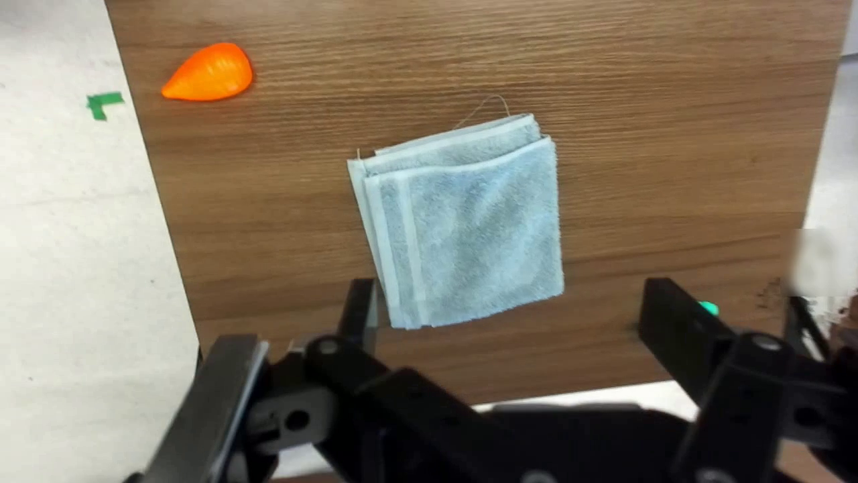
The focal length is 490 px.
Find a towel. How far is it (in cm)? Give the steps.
Position in the image: (476, 235)
Edge pixels: (370, 248), (557, 201)
Apparent span = √((557 − 370)² + (248 − 201)²) = 193 px
Physical span ≈ 18.1 cm
Distance = focal length × physical span / apparent span = 490 × 18.1 / 193 = 46.0 cm
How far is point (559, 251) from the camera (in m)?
0.481
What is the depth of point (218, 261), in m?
0.461
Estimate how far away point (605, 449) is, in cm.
8.3
